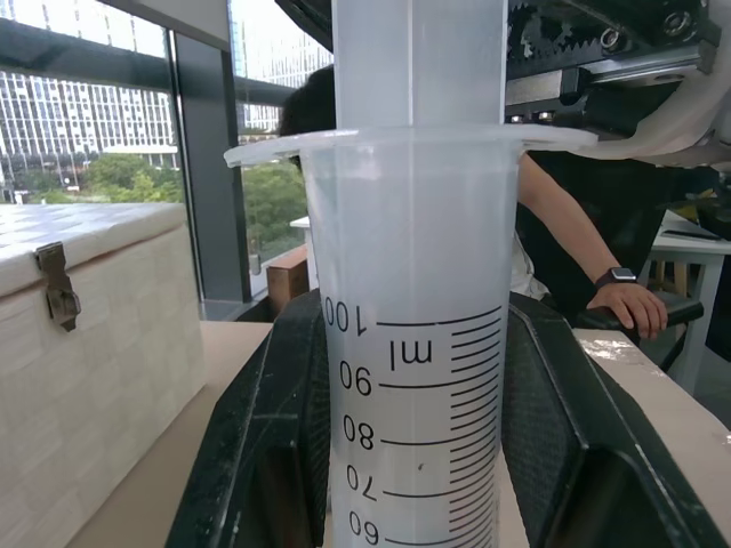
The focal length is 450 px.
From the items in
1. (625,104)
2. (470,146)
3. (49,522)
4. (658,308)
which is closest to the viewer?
(470,146)

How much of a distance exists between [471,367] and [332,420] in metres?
0.027

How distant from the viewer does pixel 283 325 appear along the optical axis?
0.258 ft

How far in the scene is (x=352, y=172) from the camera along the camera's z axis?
68mm

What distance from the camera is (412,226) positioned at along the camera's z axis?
2.66 inches

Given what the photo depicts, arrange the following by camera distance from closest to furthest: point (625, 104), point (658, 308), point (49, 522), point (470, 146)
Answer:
1. point (470, 146)
2. point (625, 104)
3. point (49, 522)
4. point (658, 308)

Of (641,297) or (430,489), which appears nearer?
(430,489)

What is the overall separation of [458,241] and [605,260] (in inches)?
34.35

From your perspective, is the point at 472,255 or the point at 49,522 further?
the point at 49,522

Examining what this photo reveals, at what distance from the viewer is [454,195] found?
0.067 metres

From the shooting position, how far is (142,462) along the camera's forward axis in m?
0.329

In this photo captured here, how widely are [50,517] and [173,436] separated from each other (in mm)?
111

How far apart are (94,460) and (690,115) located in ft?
1.127

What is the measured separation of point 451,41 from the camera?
0.068 m

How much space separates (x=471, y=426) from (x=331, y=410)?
0.025 metres

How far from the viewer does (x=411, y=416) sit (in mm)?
74

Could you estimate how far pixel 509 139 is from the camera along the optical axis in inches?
2.70

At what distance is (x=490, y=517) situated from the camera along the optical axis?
0.087 m

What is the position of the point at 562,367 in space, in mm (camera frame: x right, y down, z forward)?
(29, 13, 66)

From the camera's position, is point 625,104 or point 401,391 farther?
point 625,104

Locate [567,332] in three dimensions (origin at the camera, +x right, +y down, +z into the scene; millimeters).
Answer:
(33, 9, 74)

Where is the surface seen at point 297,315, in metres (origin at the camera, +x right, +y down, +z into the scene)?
(-0.012, 0.007, 0.081)
